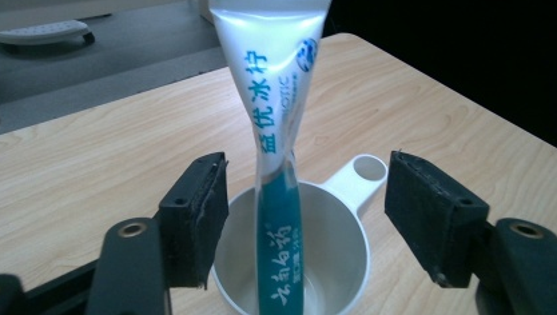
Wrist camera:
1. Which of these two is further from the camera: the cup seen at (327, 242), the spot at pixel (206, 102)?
Depth comparison of the cup seen at (327, 242) and the spot at pixel (206, 102): the farther is the spot at pixel (206, 102).
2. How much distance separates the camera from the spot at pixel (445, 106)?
The spot at pixel (445, 106) is at a depth of 391 mm.
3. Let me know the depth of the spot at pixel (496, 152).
Relative to the camera, the spot at pixel (496, 152) sits at a depth of 336 mm.
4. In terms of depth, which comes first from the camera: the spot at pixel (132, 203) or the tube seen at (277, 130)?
Of the spot at pixel (132, 203) and the tube seen at (277, 130), the one in front from the camera's view is the tube seen at (277, 130).
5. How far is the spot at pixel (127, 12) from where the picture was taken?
The camera is separated from the spot at pixel (127, 12) by 1839 mm.
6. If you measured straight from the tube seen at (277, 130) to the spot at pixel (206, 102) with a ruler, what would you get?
The tube seen at (277, 130) and the spot at pixel (206, 102) sit about 287 mm from each other.
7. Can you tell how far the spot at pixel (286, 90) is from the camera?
From where the picture was taken, the spot at pixel (286, 90) is about 105 mm away.
